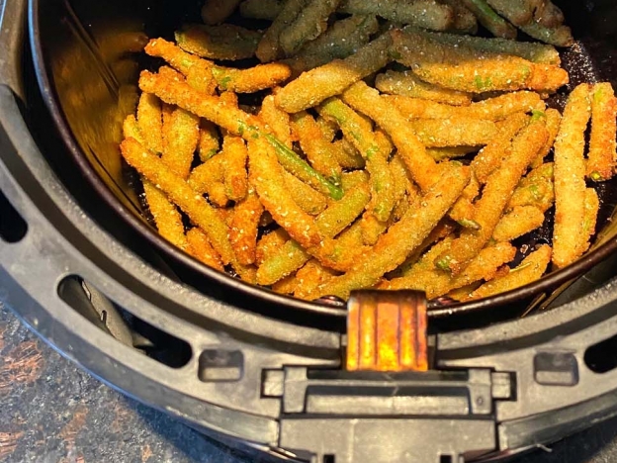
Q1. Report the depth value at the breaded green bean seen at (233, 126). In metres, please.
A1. The image puts the breaded green bean seen at (233, 126) at a depth of 0.370m.

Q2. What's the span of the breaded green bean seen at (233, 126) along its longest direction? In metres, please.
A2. Judging from the image, the breaded green bean seen at (233, 126) is about 0.079m long.

